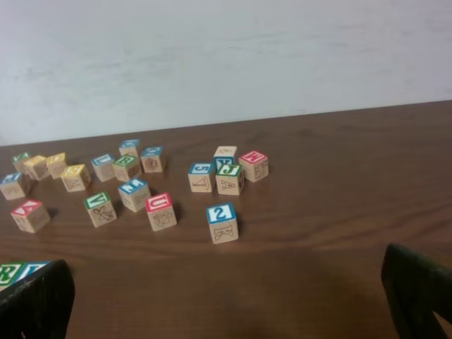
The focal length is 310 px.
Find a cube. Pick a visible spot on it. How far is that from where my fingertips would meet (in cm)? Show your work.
Where the fingertips would meet: at (217, 280), depth ≈ 9.5 cm
Cube: at (134, 191), depth ≈ 39.3 cm
Ahead = object depth - fingertip depth = 39.3 - 9.5 = 29.8 cm
Right of the fingertips ≈ -10.8 cm
Down from the fingertips ≈ -0.5 cm
Distance = √(ahead² + right² + down²) = √(29.8² + (-10.8)² + (-0.5)²) = 31.7 cm
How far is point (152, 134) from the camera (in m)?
0.625
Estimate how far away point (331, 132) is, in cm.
52.4
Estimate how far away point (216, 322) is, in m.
0.259
